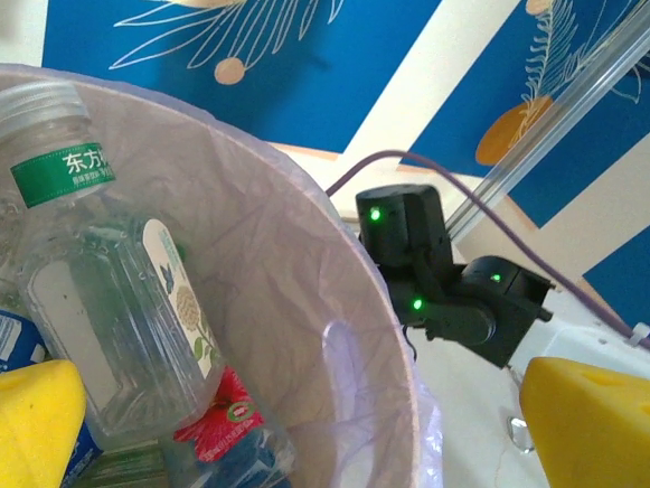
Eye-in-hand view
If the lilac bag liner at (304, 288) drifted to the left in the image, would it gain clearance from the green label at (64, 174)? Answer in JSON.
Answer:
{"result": "no"}
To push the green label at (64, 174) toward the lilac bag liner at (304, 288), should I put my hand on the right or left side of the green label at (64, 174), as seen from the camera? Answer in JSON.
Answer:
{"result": "left"}
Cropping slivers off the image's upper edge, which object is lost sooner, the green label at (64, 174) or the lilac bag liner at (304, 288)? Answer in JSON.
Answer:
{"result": "the green label"}
